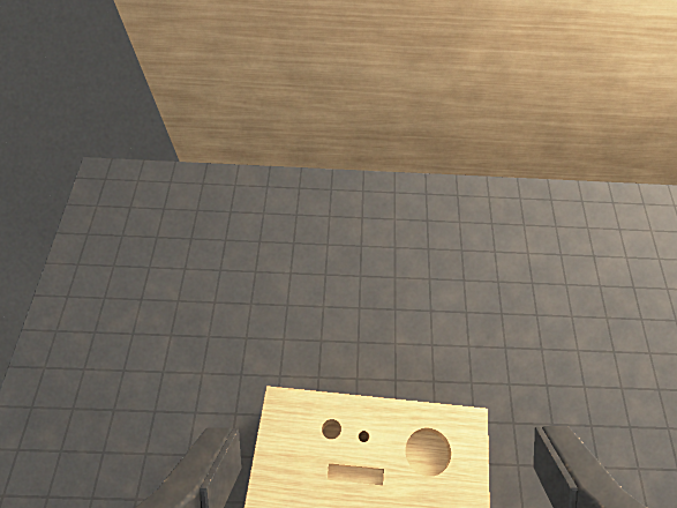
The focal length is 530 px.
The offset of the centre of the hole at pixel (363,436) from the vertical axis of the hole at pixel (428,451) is 42 millimeters.
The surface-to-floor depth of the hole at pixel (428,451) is 11 millimeters.
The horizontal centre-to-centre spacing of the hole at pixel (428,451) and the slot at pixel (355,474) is 49 millimeters.
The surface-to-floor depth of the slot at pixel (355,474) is 5 millimeters.
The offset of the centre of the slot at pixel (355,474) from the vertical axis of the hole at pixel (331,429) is 32 millimeters.
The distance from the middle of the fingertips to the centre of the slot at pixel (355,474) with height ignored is 19 millimeters.
